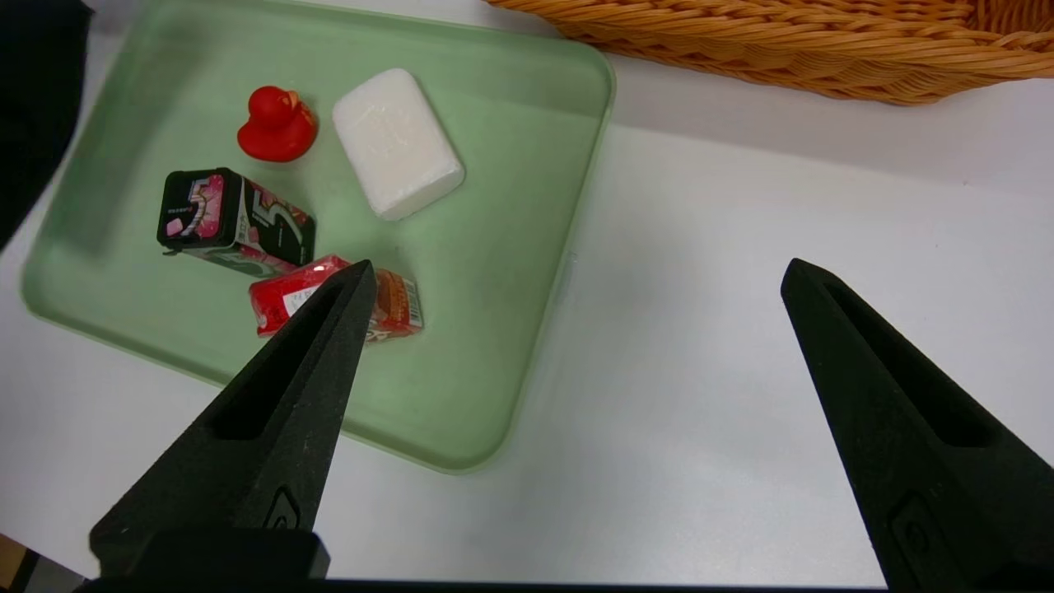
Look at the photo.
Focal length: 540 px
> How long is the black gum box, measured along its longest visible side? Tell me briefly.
0.085 metres, roughly.
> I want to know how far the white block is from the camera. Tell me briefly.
Maybe 0.322 metres.
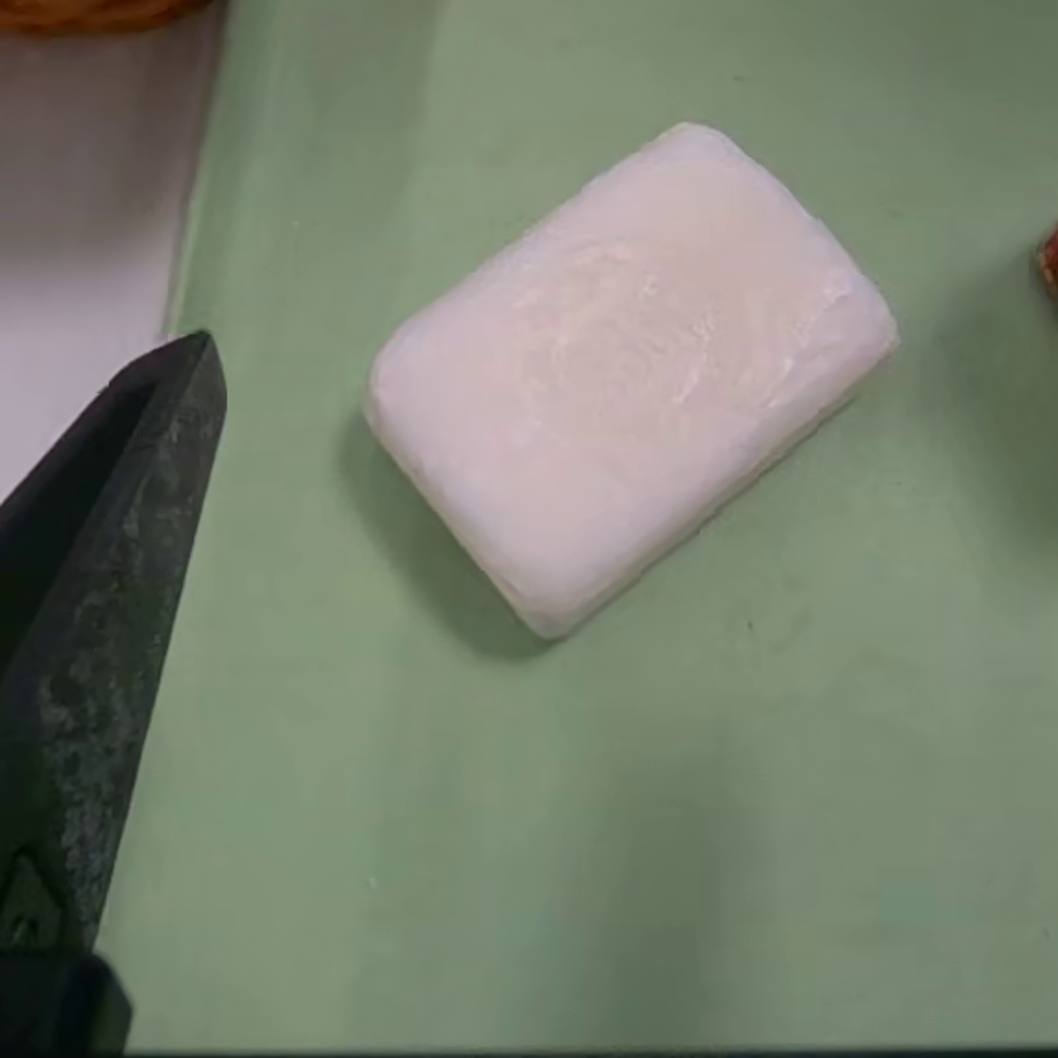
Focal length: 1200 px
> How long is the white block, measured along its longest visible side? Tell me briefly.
0.085 metres, roughly.
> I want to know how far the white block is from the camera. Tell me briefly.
Maybe 0.209 metres.
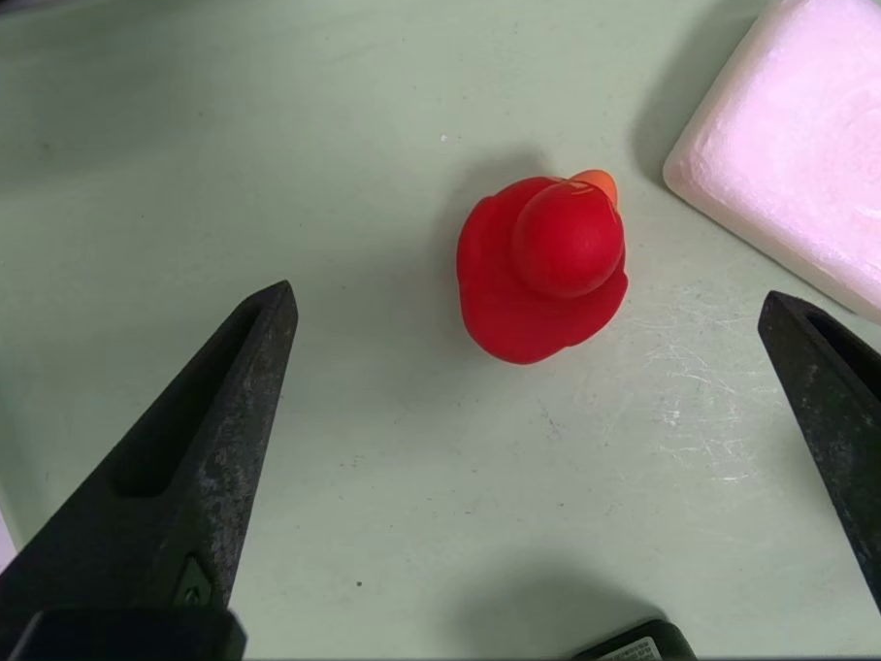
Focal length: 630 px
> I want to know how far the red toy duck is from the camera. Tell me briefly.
Maybe 0.146 metres.
